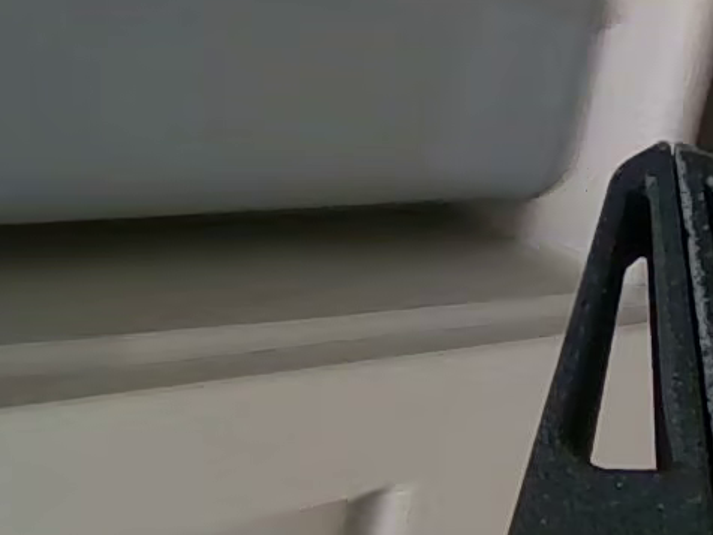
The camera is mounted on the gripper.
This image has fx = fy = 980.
Is the surface at [105, 29] less than 19 cm away from where the picture was taken? Format: JSON -> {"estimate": false}
I'd like the distance from the camera to the surface at [219, 498]. Measure in cm. Format: JSON -> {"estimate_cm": 31.8}
Which one is less deep in the scene, the surface at [517, 417] or the surface at [265, 8]? Format: JSON -> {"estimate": "surface at [265, 8]"}
What's the distance to the surface at [406, 343] from the camera position, in cm? Format: JSON -> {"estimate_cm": 34.9}
How distant is the surface at [417, 14] from the surface at [333, 167], in cm? Format: JSON -> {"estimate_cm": 6.5}
Looking at this photo, what's the depth of the surface at [333, 167], in cm? Format: JSON -> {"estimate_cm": 36.5}
